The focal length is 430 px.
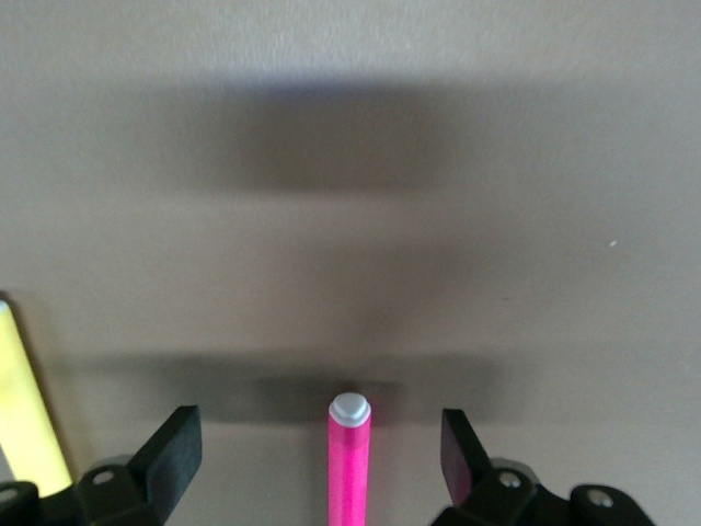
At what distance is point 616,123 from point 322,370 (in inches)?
4.97

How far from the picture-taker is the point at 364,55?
0.118 metres

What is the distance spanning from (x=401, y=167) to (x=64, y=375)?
14.6cm

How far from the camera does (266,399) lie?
0.163 m

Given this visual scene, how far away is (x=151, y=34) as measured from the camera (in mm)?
115

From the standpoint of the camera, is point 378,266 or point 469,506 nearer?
point 469,506

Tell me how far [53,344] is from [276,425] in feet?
0.287

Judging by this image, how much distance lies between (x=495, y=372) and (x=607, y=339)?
4.2cm

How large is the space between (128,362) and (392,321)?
0.324 feet

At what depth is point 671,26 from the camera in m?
0.115

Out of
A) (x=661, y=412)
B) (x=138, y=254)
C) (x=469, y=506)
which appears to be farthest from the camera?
(x=661, y=412)

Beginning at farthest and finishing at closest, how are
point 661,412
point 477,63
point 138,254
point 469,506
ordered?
point 661,412 → point 138,254 → point 477,63 → point 469,506

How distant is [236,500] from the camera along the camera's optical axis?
18.3cm

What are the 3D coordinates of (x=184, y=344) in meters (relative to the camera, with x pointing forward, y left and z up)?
(0.154, 0.061, -0.029)

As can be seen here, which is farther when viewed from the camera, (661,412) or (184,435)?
(661,412)

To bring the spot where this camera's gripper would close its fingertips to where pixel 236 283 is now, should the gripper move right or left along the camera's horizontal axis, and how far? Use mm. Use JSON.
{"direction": "left", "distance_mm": 29}

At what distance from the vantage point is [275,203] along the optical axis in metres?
0.134

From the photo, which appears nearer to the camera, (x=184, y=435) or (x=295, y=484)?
(x=184, y=435)

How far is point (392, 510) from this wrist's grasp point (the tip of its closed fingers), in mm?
61

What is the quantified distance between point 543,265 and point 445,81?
6.9 centimetres

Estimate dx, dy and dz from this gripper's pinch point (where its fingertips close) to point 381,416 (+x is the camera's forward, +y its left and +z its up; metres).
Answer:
(0.003, -0.022, 0.000)

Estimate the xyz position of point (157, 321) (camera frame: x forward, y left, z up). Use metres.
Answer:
(0.150, 0.070, -0.020)

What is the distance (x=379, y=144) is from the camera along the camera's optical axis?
128 millimetres

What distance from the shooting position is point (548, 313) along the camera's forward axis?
0.492ft

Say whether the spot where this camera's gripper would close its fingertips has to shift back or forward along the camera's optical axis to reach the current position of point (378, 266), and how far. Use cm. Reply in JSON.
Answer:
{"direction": "back", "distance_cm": 2.1}

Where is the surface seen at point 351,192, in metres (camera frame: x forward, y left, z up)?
(0.133, 0.001, 0.023)

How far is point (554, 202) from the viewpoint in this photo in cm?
13.5
